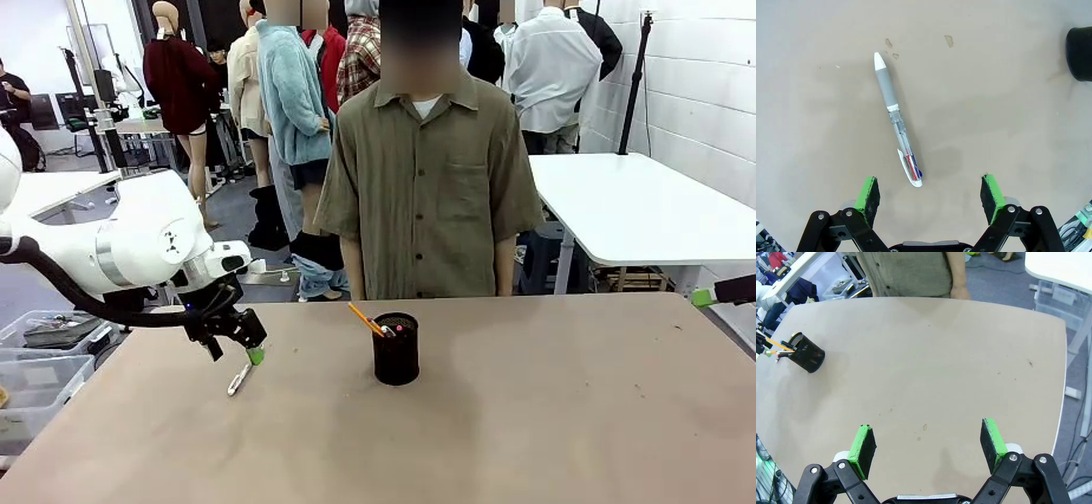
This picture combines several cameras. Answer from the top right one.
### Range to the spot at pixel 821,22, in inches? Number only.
5.8

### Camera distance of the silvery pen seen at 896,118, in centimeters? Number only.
17.7

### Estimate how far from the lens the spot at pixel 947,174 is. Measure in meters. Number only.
0.208

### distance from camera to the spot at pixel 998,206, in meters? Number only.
0.100

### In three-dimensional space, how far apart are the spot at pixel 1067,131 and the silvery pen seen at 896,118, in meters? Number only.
0.237

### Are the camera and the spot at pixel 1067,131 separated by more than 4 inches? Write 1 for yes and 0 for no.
1

